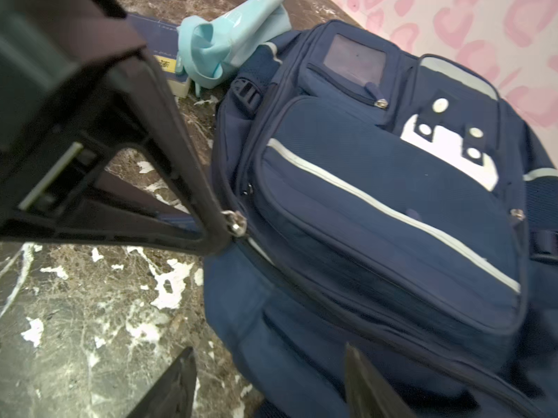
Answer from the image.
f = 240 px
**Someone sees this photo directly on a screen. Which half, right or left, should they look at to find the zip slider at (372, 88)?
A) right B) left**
A

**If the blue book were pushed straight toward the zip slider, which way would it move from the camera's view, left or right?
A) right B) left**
A

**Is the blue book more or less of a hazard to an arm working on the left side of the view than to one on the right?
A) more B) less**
A

